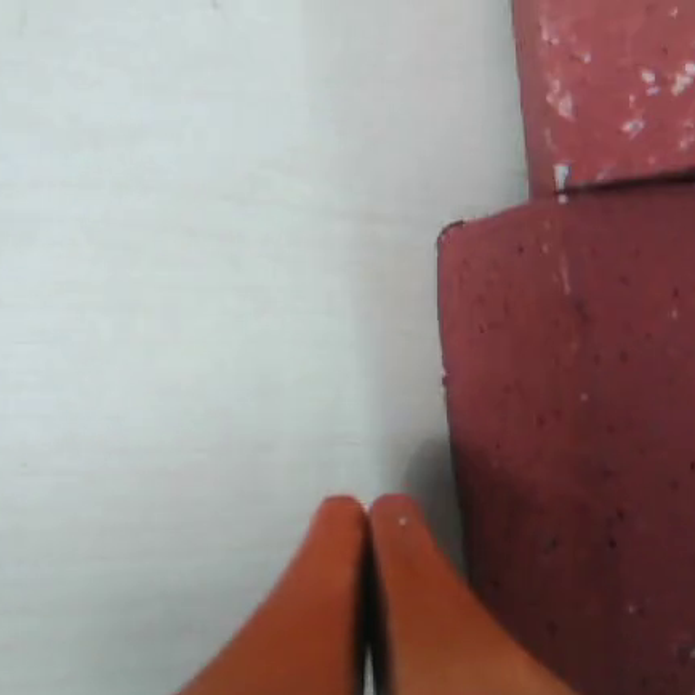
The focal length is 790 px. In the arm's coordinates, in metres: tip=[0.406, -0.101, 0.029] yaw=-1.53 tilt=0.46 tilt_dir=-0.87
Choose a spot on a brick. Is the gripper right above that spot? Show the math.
Brick: at (657, 351)
Going straight down, the gripper lands at: (288, 488)
Offset right in the image ≈ 0.041 m
Offset up in the image ≈ 0.031 m
Image right, in the arm's axes = (cos(yaw), sin(yaw)) = (cos(-1.53), sin(-1.53)) = (0.041, -0.999)
Image up, in the arm's axes = (-sin(yaw), cos(yaw)) = (0.999, 0.041)
Move = offset right * image right + offset up * image up = 0.041 * (0.041, -0.999) + 0.031 * (0.999, 0.041) = (0.033, -0.040) m
Target = tip + move = (0.406, -0.101) + (0.033, -0.040) = (0.439, -0.141) m
Distance to move = sqrt(0.033^2 + (-0.040)^2) = 0.052 m
Lined up (within 0.02 m)? 0.052 >= 0.02, so no
